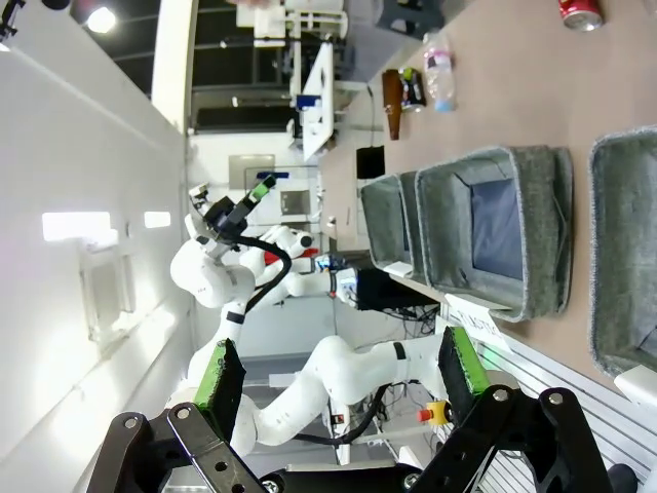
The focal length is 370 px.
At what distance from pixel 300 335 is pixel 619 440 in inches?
222.34

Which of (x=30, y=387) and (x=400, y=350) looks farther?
(x=30, y=387)

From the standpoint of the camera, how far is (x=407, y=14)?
7.312 feet

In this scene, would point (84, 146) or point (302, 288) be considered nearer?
point (302, 288)

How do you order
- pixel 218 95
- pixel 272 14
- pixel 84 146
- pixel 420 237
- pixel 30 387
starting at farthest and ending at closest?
pixel 218 95, pixel 272 14, pixel 84 146, pixel 30 387, pixel 420 237

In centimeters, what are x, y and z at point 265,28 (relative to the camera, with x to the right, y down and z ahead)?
(-90.8, -318.7, 459.9)

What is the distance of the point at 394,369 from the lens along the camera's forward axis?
0.928 m

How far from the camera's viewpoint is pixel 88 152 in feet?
8.111

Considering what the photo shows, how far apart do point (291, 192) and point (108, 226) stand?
3451 mm

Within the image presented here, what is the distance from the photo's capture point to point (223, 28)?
18.093 ft

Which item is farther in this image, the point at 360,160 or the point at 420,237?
the point at 360,160

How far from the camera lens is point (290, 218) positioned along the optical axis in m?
5.973

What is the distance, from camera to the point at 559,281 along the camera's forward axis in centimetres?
41.8

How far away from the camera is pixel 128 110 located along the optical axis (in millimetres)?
3279

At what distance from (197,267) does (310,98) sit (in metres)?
1.596

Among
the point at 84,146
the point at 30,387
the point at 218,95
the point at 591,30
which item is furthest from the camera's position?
the point at 218,95

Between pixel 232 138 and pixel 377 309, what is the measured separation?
15.704 feet

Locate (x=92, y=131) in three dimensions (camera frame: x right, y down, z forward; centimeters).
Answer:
(-193.1, -98.8, 251.8)

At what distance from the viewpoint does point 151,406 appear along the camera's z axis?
324.8cm

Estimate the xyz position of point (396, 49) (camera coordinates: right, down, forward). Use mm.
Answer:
(638, -1923, 3150)

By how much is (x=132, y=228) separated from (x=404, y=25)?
10.236 feet

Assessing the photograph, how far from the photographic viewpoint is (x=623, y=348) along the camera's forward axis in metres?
0.293

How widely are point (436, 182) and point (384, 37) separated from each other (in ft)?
11.444
